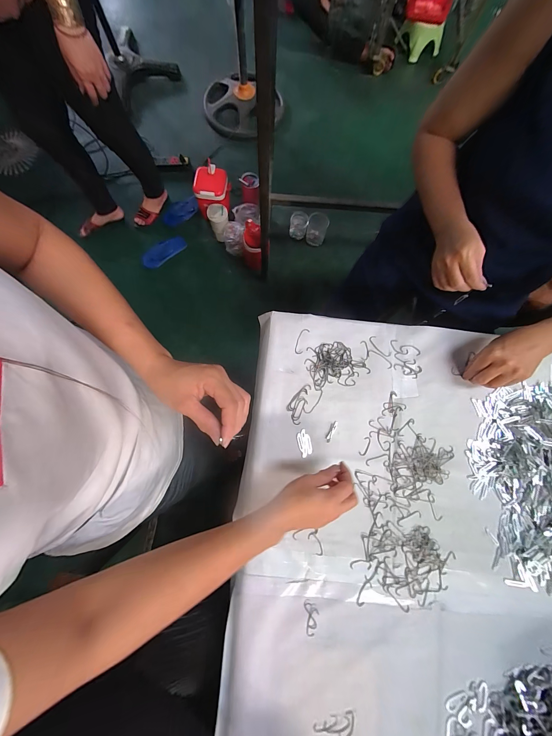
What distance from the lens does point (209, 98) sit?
144.8 centimetres

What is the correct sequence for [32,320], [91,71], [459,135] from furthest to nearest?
[91,71]
[459,135]
[32,320]

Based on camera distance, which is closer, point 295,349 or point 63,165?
point 295,349

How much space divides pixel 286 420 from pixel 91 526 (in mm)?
307

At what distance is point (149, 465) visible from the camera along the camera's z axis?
1.193 feet

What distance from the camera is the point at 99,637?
0.227m

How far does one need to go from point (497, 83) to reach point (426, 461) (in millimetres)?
603

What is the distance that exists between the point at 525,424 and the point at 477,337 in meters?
0.174

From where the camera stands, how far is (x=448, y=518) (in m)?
0.450

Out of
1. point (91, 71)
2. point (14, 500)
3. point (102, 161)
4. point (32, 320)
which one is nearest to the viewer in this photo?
point (14, 500)

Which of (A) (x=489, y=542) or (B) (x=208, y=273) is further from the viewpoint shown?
(B) (x=208, y=273)

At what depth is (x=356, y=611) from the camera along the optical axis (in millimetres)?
419

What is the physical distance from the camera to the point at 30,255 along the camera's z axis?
265mm

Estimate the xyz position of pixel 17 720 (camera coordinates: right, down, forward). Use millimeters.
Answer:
(-182, 248, 186)

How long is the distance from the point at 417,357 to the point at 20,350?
1.795 ft

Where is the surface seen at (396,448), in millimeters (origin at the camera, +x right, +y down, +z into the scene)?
(214, 143, 469)

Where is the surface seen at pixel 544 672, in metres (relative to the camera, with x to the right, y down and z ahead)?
(0.412, 0.466, 0.405)

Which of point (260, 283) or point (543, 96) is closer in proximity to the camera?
point (543, 96)

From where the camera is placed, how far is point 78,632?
225 mm

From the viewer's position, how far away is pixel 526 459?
1.480ft

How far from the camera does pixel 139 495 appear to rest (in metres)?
0.359

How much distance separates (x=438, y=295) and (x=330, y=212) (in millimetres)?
922

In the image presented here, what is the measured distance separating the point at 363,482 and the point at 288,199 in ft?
3.607
